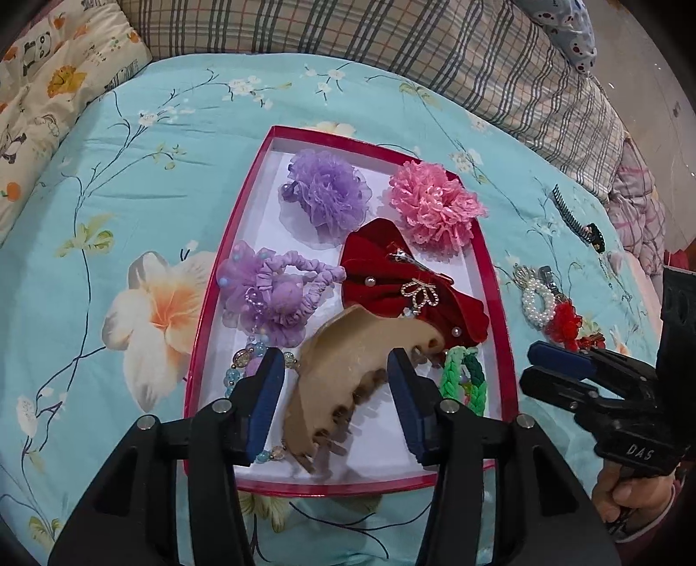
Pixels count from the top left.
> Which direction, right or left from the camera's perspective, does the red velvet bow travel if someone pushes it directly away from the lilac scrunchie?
right
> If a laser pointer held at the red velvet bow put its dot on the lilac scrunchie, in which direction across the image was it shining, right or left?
left
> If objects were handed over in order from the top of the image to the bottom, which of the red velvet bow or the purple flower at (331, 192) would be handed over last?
the red velvet bow
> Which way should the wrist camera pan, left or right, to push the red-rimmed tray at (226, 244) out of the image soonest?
right
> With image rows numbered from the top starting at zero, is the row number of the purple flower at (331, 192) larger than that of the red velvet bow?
no
